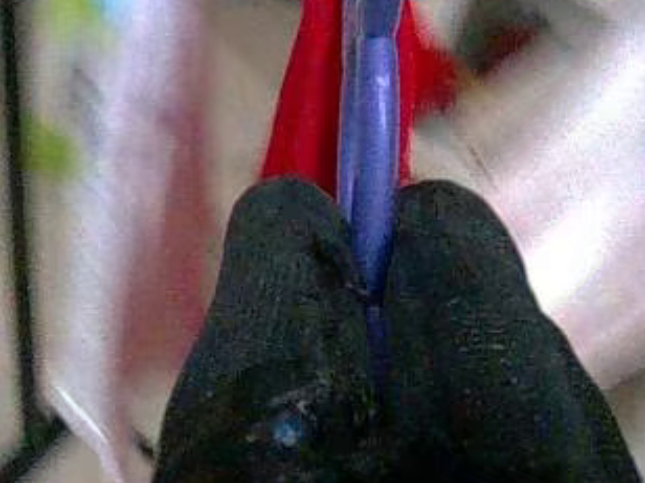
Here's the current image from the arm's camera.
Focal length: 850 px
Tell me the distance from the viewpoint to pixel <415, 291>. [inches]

Somewhere near 2.9 inches.

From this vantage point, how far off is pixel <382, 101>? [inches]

3.5 inches from the camera.

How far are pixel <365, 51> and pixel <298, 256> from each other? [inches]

It's about 1.1 inches.

